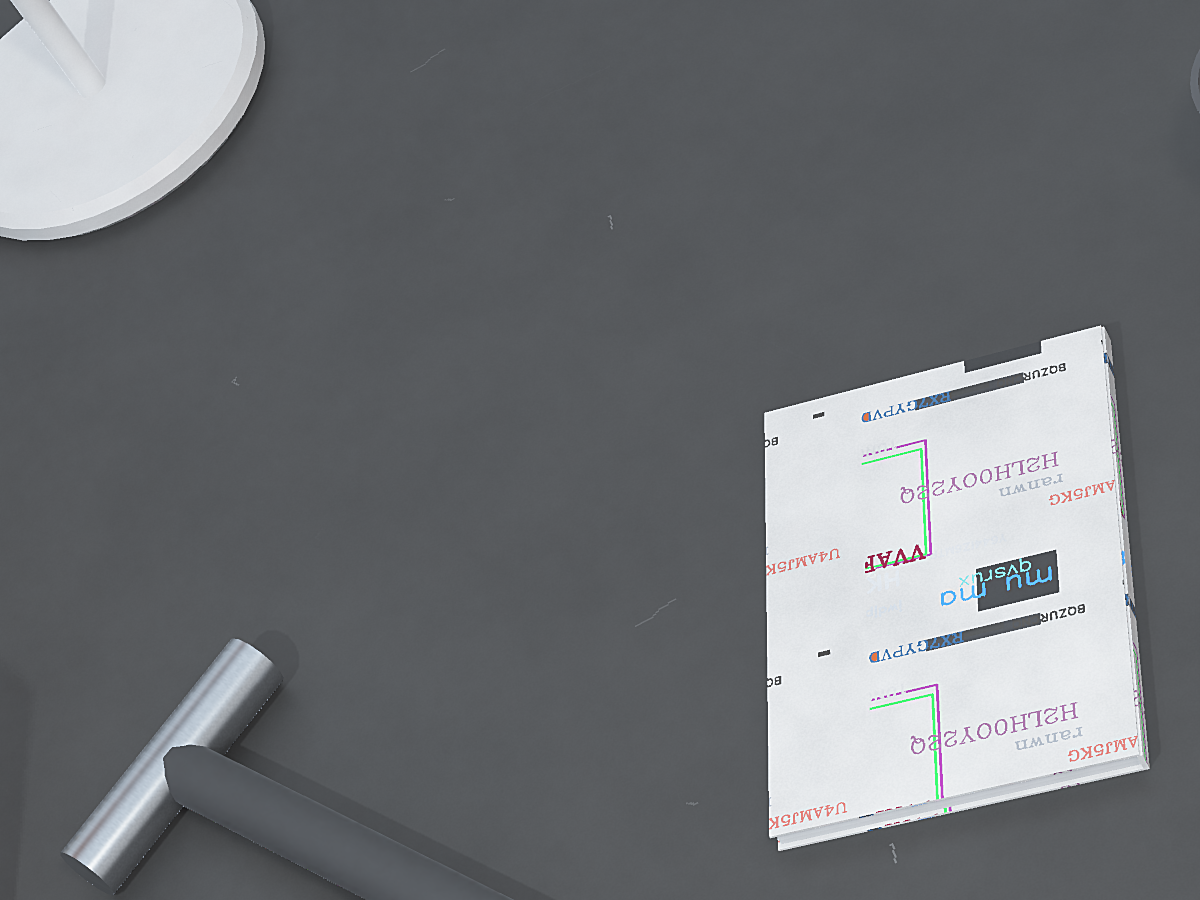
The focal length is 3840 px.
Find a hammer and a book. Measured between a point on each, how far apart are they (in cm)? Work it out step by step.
Hammer: pixel (245, 801), depth ≈ 148.4 cm
Book: pixel (949, 592), depth ≈ 142.9 cm
Gap in the image plane ≈ 27.9 cm
Depth gap = 148.4 − 142.9 = 5.5 cm
Straight-line distance = √(gap in the image plane² + depth gap²) = √(27.9² + 5.5²) = 28.4 cm
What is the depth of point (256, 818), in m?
1.478
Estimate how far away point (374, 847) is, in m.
1.443
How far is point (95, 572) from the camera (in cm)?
163.7
